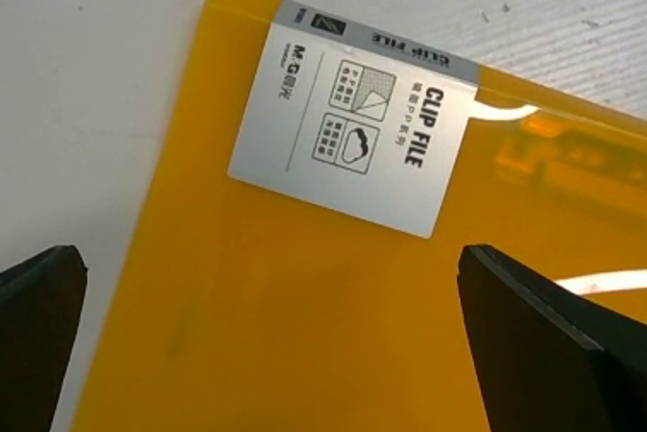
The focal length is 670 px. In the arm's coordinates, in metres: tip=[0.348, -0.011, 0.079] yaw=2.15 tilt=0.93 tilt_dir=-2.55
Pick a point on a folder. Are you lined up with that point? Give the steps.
Folder: pixel (279, 429)
Going straight down, the gripper lands at: (282, 243)
Gap right in the picture ~ -0.001 m
Gap up in the picture ~ -0.064 m
Picture right, in the arm's axes = (cos(yaw), sin(yaw)) = (cos(2.15), sin(2.15)) = (-0.547, 0.837)
Picture up, in the arm's axes = (-sin(yaw), cos(yaw)) = (-0.837, -0.547)
Move = gap right * picture right + gap up * picture up = -0.001 * (-0.547, 0.837) + (-0.064) * (-0.837, -0.547) = (0.054, 0.034) m
Goal = tip + move = (0.348, -0.011) + (0.054, 0.034) = (0.402, 0.023) m
Distance to move = sqrt(0.054**2 + 0.034**2) = 0.064 m
Lined up (within 0.02 m)? 0.064 >= 0.02, so no
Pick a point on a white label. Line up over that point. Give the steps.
White label: pixel (351, 129)
Going straight down, the gripper lands at: (282, 243)
Gap right in the picture ~ 0.023 m
Gap up in the picture ~ 0.037 m
Picture right, in the arm's axes = (cos(yaw), sin(yaw)) = (cos(2.15), sin(2.15)) = (-0.547, 0.837)
Picture up, in the arm's axes = (-sin(yaw), cos(yaw)) = (-0.837, -0.547)
Move = gap right * picture right + gap up * picture up = 0.023 * (-0.547, 0.837) + 0.037 * (-0.837, -0.547) = (-0.044, -0.001) m
Goal = tip + move = (0.348, -0.011) + (-0.044, -0.001) = (0.304, -0.012) m
Distance to move = sqrt((-0.044)**2 + (-0.001)**2) = 0.044 m
Lined up before moving (within 0.02 m)? 0.044 >= 0.02, so no
